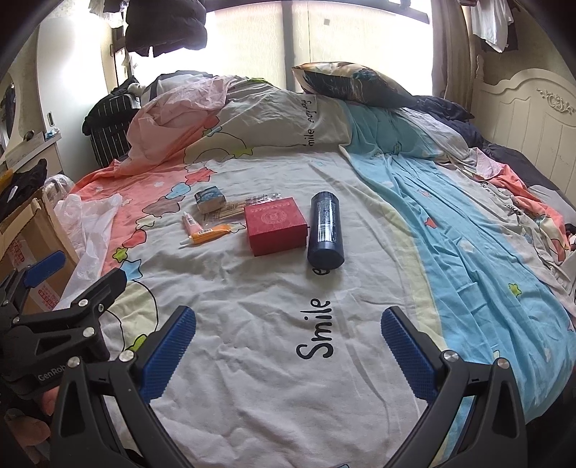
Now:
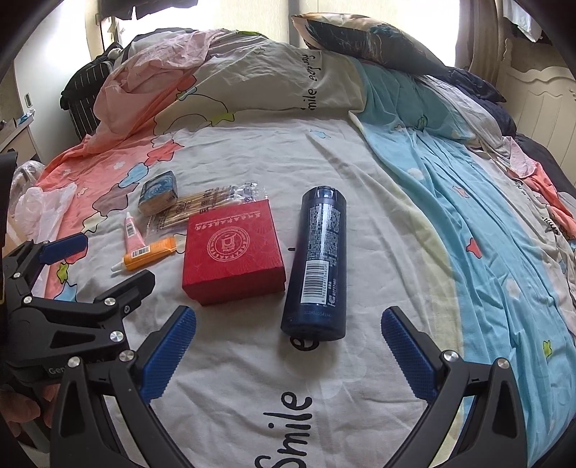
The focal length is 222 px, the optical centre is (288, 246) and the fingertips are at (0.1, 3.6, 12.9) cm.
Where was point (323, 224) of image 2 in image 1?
[326, 208]
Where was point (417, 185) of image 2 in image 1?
[388, 190]
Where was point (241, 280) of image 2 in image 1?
[282, 234]
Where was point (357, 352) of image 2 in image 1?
[354, 274]
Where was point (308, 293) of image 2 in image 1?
[321, 237]
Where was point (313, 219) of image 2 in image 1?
[319, 207]
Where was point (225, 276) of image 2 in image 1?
[274, 230]
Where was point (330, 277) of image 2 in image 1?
[333, 230]
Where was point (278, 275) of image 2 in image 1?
[303, 230]
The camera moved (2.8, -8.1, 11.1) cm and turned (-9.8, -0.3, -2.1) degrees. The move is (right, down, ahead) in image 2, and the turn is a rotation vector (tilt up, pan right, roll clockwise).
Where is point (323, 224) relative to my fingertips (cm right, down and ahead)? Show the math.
Same point in image 1: (326, 208)
Lens distortion: small
Corrected for the turn = (326, 208) rotated by (9.8, 0.3, 2.1) degrees = (331, 169)
Parallax in y = 169 - 224 = -55 px
Pixels from centre = 169 - 246 = -77 px
Depth = (focal length * move down - pixels from centre * move ahead) / parallax = (222 * (-8.1) - (-77) * 11.1) / (-55) = (-1798.2 - (-854.7)) / (-55) = -943.5 / (-55) = 17.2 cm
Right of the camera = (x - centre x) * depth / focal length = (323 - 288) * 17.2 / 222 = 2.7 cm
Down from the camera = (y - centre y) * depth / focal length = (224 - 246) * 17.2 / 222 = -1.7 cm
From the fingertips = (right, down, depth) - fingertips = (2.7, -1.7, 17.2) - (0.1, 3.6, 12.9) = (2.6, -5.3, 4.3) cm
Is that point where the fingertips would close? no
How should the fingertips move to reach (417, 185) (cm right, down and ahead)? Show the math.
Same point in image 1: (388, 190)
Lens distortion: large, but it has little effect on this depth
Corrected for the turn = (388, 190) rotated by (9.8, 0.3, 2.1) degrees = (398, 151)
Parallax in y = 151 - 185 = -34 px
Pixels from centre = 151 - 246 = -95 px
Depth = (focal length * move down - pixels from centre * move ahead) / parallax = (222 * (-8.1) - (-95) * 11.1) / (-34) = (-1798.2 - (-1054.5)) / (-34) = -743.7 / (-34) = 21.9 cm
Right of the camera: about 15.0 cm
Down from the camera: about -7.0 cm
From the fingertips = (right, down, depth) - fingertips = (15.0, -7.0, 21.9) - (0.1, 3.6, 12.9) = (14.9, -10.6, 9.0) cm
Is that point where the fingertips would close? no
